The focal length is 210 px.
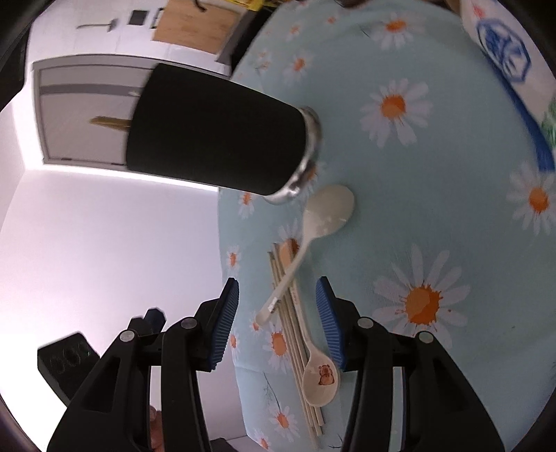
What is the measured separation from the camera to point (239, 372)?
278mm

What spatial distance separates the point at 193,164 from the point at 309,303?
15.4 cm

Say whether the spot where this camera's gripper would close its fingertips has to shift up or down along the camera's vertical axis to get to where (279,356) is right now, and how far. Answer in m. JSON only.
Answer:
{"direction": "down", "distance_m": 0.099}

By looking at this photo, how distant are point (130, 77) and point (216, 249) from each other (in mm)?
1341

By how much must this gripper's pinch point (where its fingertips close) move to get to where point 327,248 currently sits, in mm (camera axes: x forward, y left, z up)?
(38, -40, 22)

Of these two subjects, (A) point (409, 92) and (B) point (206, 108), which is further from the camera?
(B) point (206, 108)

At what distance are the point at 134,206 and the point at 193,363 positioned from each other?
5.359 ft

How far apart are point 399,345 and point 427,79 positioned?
0.162 metres

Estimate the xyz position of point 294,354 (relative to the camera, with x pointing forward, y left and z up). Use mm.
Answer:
(179, -18, -118)

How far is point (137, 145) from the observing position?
12.9cm

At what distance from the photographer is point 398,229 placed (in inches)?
4.58

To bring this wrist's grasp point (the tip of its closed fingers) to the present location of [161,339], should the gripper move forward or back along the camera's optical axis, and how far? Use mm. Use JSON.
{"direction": "back", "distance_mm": 57}

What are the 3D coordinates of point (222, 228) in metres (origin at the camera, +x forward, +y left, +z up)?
(0.390, 0.098, 0.004)

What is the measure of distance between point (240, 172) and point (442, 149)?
0.160 metres

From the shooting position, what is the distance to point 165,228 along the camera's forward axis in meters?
1.405

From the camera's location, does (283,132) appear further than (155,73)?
Yes

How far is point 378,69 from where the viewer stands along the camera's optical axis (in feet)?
0.412

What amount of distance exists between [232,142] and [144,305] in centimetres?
136.0

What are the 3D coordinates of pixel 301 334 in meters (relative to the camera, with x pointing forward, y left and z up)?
(0.180, -0.023, -0.095)

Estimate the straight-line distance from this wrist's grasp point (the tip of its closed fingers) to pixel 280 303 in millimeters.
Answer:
86

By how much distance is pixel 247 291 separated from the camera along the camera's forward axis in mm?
277

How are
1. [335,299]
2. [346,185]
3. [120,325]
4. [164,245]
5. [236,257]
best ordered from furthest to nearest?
[164,245]
[120,325]
[236,257]
[346,185]
[335,299]

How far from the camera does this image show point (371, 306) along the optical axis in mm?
126

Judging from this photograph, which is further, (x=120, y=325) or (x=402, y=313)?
(x=120, y=325)

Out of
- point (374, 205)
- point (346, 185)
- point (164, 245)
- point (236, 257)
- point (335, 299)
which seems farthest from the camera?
point (164, 245)

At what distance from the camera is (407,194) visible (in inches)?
4.42

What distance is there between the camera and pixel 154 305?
3.776ft
